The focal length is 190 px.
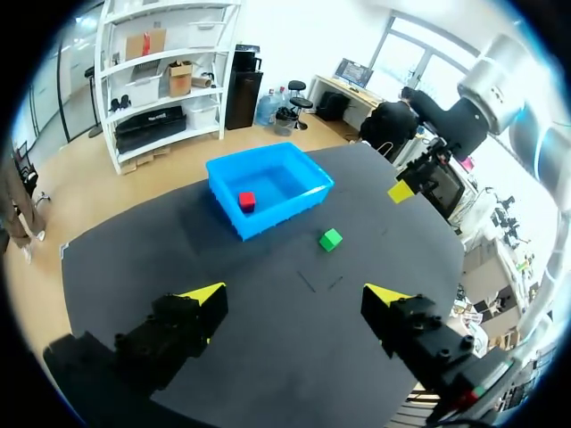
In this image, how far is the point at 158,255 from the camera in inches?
10.54

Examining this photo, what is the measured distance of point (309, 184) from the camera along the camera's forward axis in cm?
45.2

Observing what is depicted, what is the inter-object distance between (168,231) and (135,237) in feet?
0.254

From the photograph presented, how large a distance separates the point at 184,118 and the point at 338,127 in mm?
2223

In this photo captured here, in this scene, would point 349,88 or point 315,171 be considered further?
point 349,88

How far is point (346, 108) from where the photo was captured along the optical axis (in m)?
2.653

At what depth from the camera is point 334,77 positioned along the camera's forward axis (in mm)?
2228

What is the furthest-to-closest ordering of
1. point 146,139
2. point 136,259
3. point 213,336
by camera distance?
1. point 146,139
2. point 136,259
3. point 213,336

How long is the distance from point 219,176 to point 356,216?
1.102ft

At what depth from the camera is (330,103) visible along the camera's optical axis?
2391mm

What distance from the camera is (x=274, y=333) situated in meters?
0.248

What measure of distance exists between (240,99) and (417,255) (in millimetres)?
1950

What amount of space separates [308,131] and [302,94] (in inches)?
24.99

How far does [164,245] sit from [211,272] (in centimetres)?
10.6

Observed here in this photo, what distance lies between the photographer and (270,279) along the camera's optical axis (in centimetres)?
30.7

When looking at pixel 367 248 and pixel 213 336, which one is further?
pixel 367 248

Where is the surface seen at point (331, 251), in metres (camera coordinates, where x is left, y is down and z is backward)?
(-0.077, 0.067, -0.377)

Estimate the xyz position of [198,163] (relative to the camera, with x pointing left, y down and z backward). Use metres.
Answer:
(0.808, -0.463, -1.397)

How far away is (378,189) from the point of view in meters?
0.576

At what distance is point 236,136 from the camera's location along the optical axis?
69.28 inches

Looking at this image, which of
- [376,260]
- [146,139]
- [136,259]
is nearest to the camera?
[136,259]

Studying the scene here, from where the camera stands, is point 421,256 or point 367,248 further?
point 421,256

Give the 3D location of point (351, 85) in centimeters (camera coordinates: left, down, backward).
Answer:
(-87.0, -200.3, -220.8)
